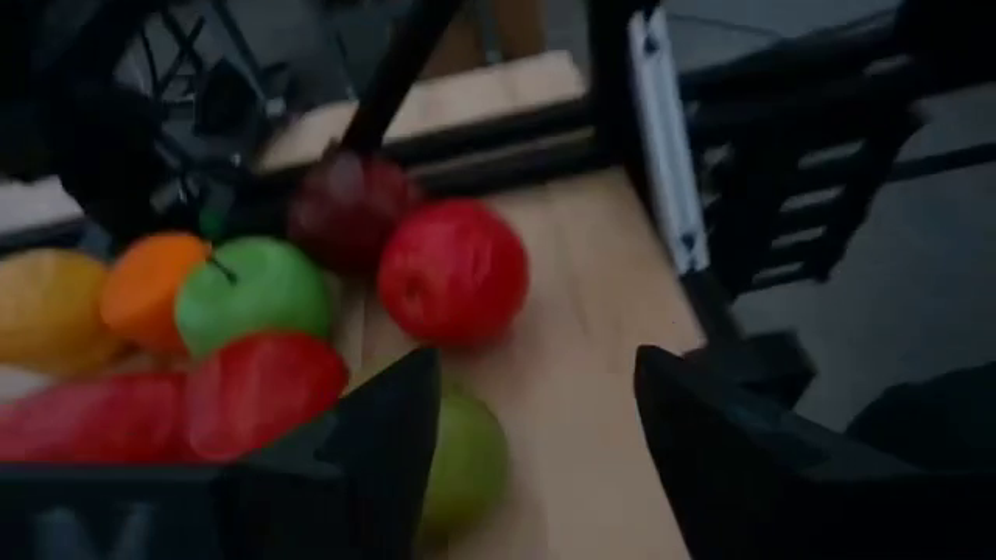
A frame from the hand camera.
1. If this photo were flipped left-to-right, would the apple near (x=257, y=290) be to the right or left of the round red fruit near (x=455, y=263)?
right
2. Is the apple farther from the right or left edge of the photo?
right
